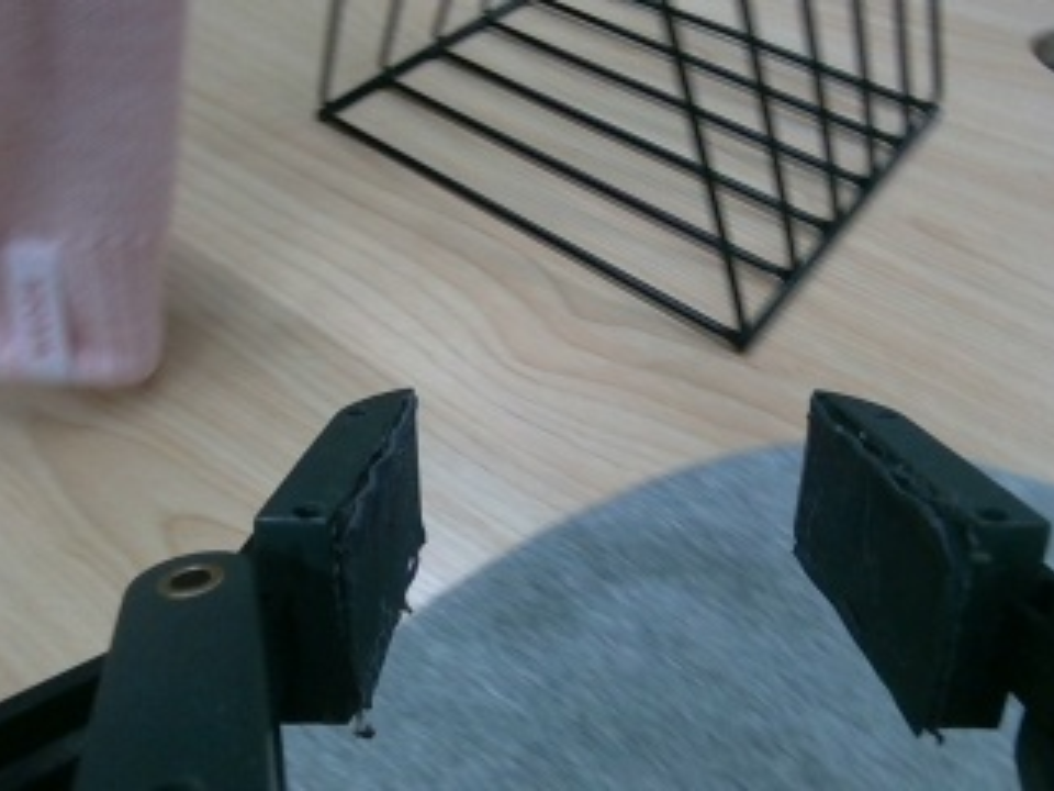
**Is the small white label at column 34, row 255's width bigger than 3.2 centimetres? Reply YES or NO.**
NO

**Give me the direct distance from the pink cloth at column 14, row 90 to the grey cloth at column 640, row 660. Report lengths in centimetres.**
19 centimetres

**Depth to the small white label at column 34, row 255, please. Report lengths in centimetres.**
18 centimetres

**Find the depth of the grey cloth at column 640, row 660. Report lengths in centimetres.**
16 centimetres

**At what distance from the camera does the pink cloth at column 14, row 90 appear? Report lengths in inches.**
6 inches

